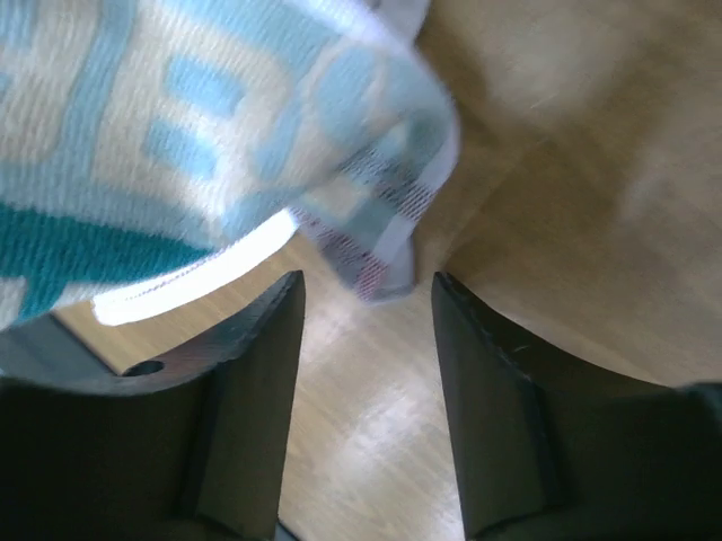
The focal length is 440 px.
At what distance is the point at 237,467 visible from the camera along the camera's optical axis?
8.0 centimetres

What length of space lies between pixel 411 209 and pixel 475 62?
0.156ft

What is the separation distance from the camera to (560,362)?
0.074 m

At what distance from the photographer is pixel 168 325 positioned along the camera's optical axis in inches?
9.17

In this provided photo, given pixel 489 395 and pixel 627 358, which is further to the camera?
pixel 627 358

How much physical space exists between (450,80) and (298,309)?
89mm

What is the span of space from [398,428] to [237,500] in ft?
0.389

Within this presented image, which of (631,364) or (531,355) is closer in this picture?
(531,355)

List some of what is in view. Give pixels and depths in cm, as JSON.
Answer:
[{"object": "towel", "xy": [381, 250], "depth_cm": 14.9}]

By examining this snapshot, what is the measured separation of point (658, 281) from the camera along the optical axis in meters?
0.128

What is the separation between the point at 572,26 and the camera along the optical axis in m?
0.117

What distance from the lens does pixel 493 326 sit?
0.095 meters

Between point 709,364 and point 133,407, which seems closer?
point 133,407

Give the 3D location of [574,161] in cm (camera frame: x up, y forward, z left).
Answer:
(2.9, 12.8, -6.4)

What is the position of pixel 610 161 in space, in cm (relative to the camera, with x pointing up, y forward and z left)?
(2.8, 12.4, -7.3)

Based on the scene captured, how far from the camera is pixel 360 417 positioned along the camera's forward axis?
19.5 centimetres

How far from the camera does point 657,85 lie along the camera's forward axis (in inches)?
4.48

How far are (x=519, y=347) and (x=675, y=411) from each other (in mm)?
48
